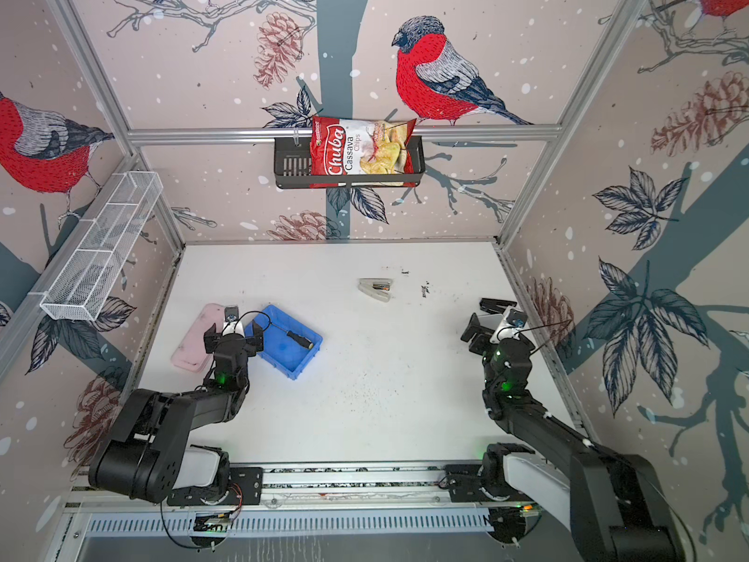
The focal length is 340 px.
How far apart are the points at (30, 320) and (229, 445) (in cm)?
49.3
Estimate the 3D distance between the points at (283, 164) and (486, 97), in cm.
56.8
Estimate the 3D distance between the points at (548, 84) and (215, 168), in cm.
94.3
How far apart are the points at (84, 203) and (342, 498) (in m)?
0.901
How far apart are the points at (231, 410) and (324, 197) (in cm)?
73.0
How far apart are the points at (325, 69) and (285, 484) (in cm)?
99.0
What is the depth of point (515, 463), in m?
0.618
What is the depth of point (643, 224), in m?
0.709
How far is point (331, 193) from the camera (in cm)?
113.3
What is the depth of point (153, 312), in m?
1.102
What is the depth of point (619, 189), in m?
0.767
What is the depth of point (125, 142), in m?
0.939
